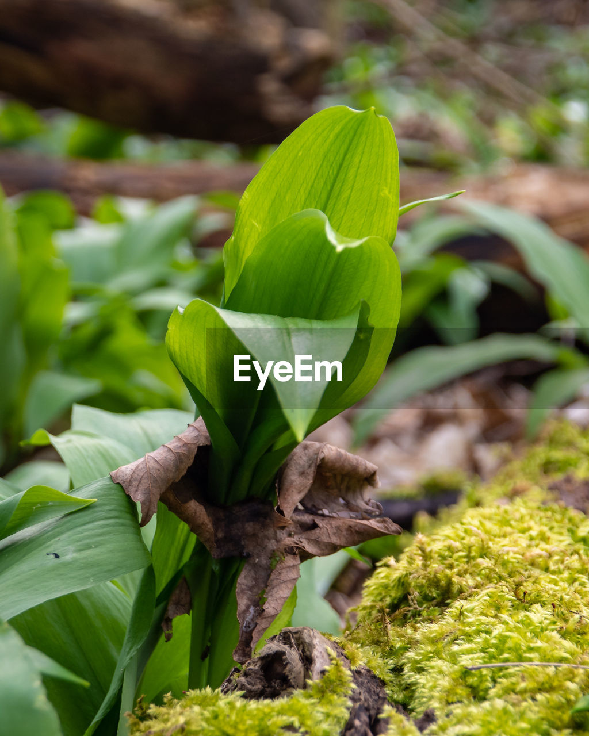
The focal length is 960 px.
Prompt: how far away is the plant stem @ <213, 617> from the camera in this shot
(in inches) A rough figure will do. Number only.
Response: 11

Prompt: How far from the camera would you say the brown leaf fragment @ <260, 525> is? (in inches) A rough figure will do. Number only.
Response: 10

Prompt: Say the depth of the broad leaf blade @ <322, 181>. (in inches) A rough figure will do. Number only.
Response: 10

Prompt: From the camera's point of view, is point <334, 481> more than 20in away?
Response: No

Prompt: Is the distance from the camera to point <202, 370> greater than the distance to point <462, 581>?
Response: No

